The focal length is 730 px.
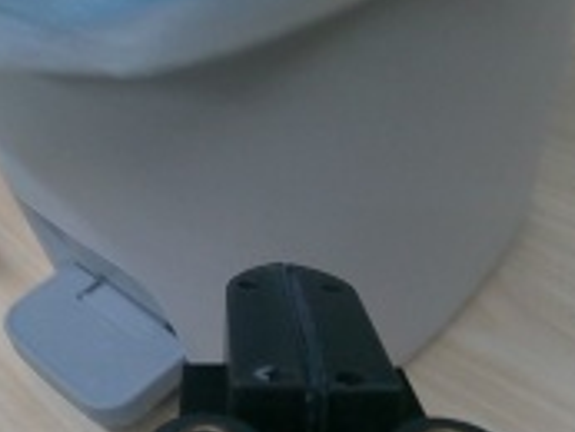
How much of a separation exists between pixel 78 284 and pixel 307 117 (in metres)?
0.129

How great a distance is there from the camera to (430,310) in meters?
0.246

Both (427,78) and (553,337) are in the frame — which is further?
(553,337)

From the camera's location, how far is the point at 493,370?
251 mm

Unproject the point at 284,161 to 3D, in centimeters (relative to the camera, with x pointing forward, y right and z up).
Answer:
(16.9, -0.1, 1.2)

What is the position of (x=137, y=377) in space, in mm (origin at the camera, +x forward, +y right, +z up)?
(223, -48, -51)

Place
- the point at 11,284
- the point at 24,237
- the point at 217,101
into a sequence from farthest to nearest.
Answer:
the point at 24,237 > the point at 11,284 > the point at 217,101

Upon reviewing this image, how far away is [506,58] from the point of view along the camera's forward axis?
0.200 metres

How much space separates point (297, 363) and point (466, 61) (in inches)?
4.93

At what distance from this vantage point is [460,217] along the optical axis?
0.227m

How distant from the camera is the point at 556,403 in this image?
9.47 inches

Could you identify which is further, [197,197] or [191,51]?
[197,197]

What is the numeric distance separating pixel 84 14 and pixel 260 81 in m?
0.048

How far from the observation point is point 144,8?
10.8cm

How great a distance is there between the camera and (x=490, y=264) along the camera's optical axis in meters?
0.273

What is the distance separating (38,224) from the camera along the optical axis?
0.247 metres

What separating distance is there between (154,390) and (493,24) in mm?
142

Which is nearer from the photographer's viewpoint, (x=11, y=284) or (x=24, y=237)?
(x=11, y=284)

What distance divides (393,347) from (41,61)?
159mm

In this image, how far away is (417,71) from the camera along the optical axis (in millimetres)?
176

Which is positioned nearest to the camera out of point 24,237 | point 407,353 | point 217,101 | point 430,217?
point 217,101

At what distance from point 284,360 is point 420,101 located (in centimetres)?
11.3

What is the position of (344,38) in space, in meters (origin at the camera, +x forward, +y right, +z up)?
(0.155, 0.011, 0.037)
